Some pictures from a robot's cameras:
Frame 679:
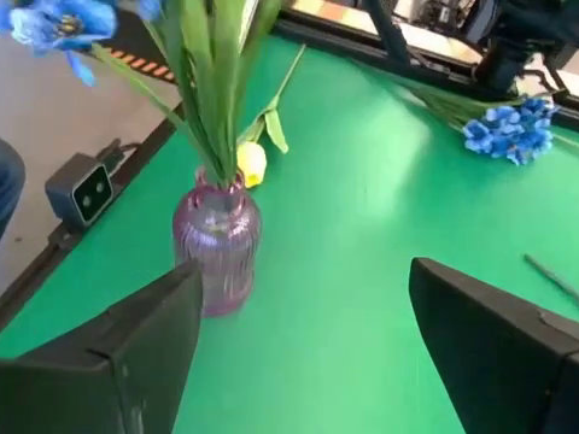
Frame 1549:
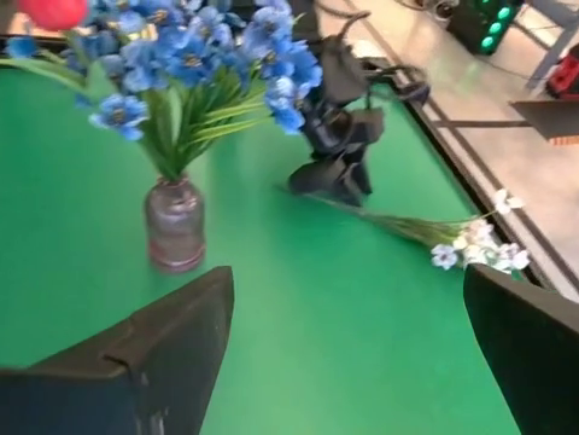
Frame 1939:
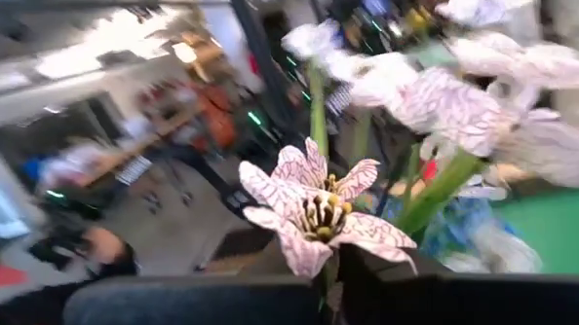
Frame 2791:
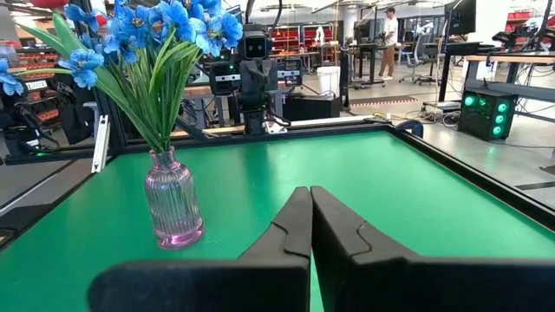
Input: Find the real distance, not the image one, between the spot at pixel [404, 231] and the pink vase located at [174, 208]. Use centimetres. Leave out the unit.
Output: 29.9
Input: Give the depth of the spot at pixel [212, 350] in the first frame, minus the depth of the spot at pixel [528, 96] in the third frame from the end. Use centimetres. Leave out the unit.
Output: -279.5
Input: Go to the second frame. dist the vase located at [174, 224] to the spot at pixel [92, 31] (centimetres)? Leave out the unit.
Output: 19.5
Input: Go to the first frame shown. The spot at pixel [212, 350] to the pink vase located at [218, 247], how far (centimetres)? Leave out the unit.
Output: 9.4
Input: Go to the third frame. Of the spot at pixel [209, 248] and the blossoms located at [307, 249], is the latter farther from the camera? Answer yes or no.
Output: No.
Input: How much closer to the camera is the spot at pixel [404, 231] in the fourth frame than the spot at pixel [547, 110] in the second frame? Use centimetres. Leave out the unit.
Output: 261.1
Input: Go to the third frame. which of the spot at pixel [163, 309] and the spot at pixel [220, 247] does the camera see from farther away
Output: spot at pixel [220, 247]
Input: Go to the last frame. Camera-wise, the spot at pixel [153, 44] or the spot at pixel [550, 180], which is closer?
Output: spot at pixel [153, 44]
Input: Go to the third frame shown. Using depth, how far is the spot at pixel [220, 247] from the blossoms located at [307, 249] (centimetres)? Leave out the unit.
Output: 289.3
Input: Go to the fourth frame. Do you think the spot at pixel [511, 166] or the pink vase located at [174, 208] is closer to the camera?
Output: pink vase located at [174, 208]
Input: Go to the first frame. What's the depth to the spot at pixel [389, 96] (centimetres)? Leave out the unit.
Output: 56.9
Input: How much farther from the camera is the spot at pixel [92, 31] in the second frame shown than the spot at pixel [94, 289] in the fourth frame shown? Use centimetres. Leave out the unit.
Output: 21.3
